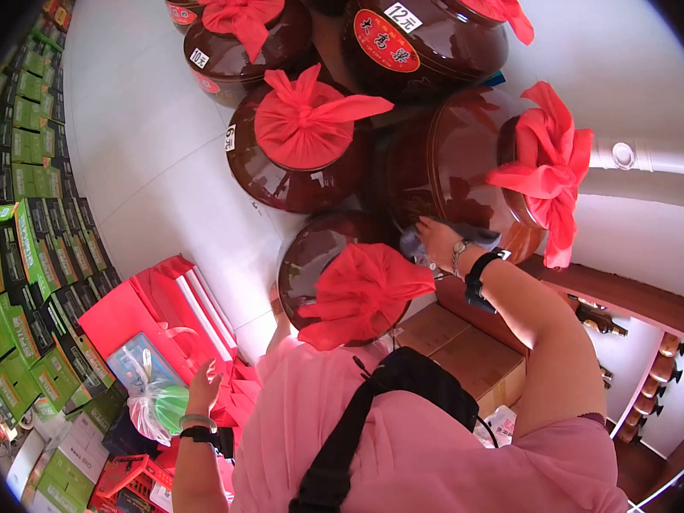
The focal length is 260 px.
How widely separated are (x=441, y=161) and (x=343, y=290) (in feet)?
1.69

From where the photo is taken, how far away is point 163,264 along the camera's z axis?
2.747ft

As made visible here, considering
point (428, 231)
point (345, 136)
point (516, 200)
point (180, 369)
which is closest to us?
point (516, 200)

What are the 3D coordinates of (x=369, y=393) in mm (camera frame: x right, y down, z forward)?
(54, 267, 464)

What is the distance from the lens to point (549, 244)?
0.38 m

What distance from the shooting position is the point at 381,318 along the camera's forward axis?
2.165 ft

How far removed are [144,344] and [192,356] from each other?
0.579 ft

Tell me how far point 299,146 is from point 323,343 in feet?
1.57

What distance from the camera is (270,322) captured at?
1.17 m

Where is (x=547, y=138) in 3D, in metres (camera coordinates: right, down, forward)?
(0.362, -0.217, 0.327)

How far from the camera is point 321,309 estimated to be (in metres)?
0.60

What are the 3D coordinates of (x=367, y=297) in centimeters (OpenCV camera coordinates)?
(6.0, 9.6, 60.7)

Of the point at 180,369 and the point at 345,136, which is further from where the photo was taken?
the point at 180,369

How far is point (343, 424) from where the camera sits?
36.3 centimetres

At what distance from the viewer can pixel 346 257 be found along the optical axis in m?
0.61

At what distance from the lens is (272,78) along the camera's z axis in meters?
0.50

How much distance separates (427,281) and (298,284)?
41.3cm

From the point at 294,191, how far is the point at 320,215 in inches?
4.53

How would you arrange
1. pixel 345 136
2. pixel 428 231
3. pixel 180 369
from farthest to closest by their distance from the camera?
pixel 180 369
pixel 345 136
pixel 428 231

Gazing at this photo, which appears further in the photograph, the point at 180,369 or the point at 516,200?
the point at 180,369

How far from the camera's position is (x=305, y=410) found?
1.021 feet

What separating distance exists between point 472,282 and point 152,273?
36.18 inches
